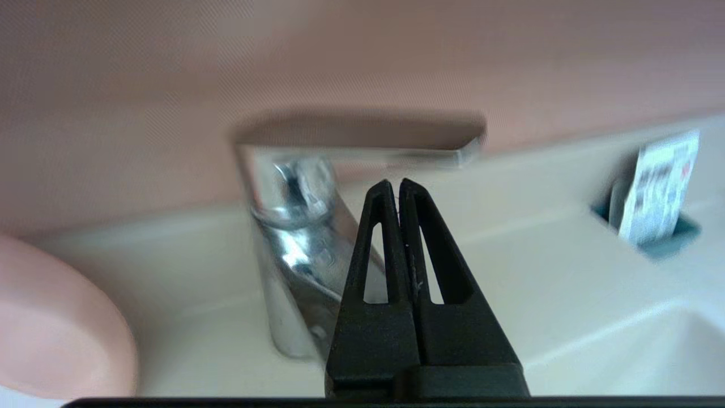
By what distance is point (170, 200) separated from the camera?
222 millimetres

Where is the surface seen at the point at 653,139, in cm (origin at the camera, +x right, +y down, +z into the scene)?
(27.3, -6.6, 34.1)

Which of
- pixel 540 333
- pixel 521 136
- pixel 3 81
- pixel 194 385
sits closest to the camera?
pixel 3 81

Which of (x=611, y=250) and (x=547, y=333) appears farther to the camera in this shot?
(x=611, y=250)

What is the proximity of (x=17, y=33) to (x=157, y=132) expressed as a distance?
0.214 ft

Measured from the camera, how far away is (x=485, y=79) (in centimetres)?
25.5

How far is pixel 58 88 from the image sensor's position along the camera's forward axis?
0.171 m

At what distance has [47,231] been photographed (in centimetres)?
20.7

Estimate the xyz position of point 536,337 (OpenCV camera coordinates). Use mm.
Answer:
(120, 89, 253)

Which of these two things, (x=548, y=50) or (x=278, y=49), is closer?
(x=278, y=49)

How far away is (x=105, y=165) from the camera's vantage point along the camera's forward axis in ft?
0.648

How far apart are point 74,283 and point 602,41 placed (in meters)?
0.361

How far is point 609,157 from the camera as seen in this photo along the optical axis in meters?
0.332

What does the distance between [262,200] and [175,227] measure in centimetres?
10.4

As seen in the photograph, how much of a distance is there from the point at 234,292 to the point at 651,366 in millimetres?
325

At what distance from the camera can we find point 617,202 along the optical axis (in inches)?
13.88

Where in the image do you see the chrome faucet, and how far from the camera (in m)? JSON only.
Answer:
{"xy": [294, 237], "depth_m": 0.161}

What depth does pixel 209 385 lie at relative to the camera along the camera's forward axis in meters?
0.221
